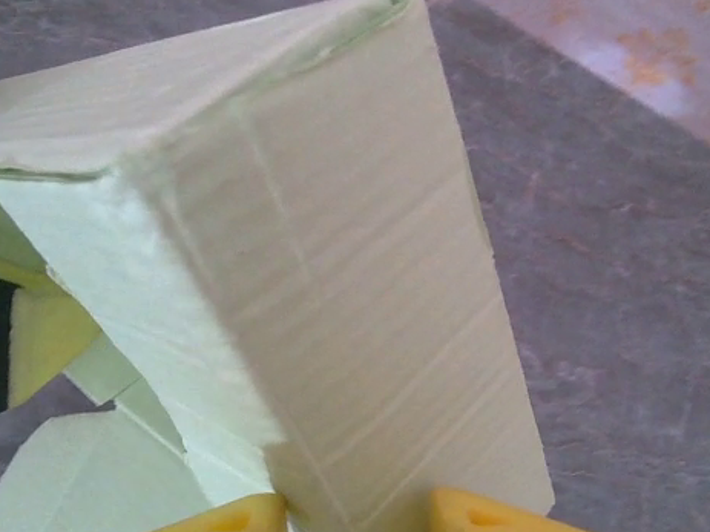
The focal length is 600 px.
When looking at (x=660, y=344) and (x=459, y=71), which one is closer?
(x=660, y=344)

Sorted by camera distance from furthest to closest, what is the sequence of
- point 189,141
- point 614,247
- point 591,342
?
point 614,247
point 591,342
point 189,141

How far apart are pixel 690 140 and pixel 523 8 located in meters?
0.157

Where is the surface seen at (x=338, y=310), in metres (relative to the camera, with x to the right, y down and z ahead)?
(-0.002, 0.006, 0.080)

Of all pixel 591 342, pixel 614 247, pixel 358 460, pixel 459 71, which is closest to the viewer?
pixel 358 460

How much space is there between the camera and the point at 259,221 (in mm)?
71

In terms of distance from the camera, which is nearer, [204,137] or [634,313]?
[204,137]

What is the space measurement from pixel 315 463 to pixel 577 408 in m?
0.316

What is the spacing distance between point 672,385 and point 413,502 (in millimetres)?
339

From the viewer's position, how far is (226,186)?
68 millimetres

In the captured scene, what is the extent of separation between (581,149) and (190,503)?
35.6cm

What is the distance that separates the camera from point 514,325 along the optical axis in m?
0.372

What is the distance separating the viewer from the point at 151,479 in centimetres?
18.8

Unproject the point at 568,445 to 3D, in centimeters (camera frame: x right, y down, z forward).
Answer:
(12.7, 10.7, 35.1)

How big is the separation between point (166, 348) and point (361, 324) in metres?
0.031

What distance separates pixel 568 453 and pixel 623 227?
0.159m

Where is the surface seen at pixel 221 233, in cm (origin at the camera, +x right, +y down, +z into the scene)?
(-1.5, -0.4, 6.8)

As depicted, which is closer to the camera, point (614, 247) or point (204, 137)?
point (204, 137)

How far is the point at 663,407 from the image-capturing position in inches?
14.51

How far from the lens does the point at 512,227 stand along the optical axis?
39.4 cm

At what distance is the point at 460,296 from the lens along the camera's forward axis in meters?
0.097

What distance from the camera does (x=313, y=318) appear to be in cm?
7.8

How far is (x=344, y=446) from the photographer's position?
8.5 centimetres
